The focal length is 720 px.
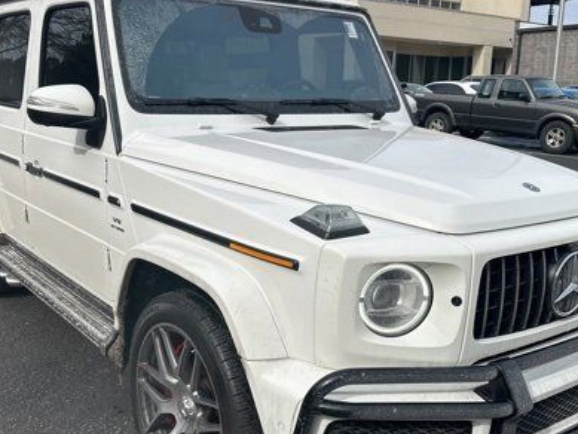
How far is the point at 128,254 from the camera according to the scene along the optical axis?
2837 millimetres

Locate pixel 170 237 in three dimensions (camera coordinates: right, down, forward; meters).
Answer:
(-0.45, 0.08, 2.71)

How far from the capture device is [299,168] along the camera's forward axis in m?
2.55

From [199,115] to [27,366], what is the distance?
1.93m

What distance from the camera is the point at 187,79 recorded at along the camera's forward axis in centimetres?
335

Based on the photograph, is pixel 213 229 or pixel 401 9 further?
pixel 401 9

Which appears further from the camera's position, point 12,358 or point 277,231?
point 12,358

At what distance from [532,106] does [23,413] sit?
15342 mm

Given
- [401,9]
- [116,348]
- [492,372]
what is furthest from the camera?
[401,9]

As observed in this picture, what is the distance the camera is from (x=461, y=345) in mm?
2143

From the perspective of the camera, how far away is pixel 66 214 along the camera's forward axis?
3.67m

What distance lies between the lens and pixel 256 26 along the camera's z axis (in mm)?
3654

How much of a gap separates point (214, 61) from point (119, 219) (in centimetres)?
91

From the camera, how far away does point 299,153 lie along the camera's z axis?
281 cm

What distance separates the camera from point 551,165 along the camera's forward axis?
9.92 ft

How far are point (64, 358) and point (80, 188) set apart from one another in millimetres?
1295

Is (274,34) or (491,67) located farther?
(491,67)

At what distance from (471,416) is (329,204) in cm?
80

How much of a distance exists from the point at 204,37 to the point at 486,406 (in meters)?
2.21

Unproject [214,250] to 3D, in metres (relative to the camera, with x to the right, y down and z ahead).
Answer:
(-0.26, 0.12, 2.48)

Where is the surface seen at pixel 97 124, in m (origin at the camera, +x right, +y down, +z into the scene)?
(-0.84, -0.41, 3.15)

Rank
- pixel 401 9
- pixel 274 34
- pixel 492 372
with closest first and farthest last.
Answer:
1. pixel 492 372
2. pixel 274 34
3. pixel 401 9

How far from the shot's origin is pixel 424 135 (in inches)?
143
